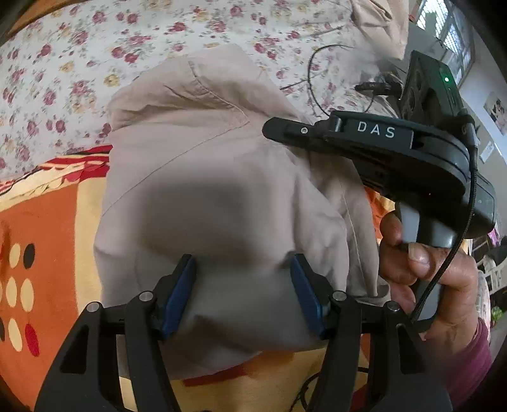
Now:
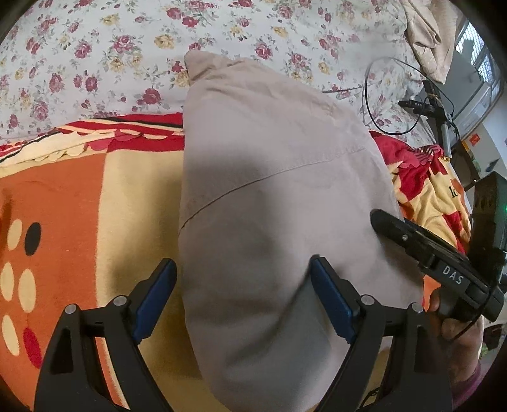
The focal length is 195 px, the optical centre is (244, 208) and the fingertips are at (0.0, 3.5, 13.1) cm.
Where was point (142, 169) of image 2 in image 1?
[105, 192]
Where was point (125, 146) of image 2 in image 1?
[92, 175]
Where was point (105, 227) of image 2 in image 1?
[80, 242]
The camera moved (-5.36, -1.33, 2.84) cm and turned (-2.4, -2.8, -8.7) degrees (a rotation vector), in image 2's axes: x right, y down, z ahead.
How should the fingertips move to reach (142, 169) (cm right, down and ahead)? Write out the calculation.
Match in image 1: (105, 192)
Lens distortion: too large to triangulate
Depth by eye ≈ 17.4 cm
Right of the camera ≈ -10.2 cm
Down from the camera ≈ -3.9 cm
Offset = (right, down, depth) - fingertips = (-10.2, -3.9, 17.4) - (0.0, 3.5, 13.1) = (-10.2, -7.4, 4.3) cm
Between the fingers? no
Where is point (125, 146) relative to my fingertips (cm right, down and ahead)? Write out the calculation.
Match in image 1: (92, 175)
Lens distortion: too large to triangulate
Depth by eye ≈ 18.6 cm
Right of the camera ≈ -13.6 cm
Down from the camera ≈ -7.0 cm
Offset = (right, down, depth) - fingertips = (-13.6, -7.0, 18.6) - (0.0, 3.5, 13.1) = (-13.6, -10.5, 5.5) cm
Between the fingers? no
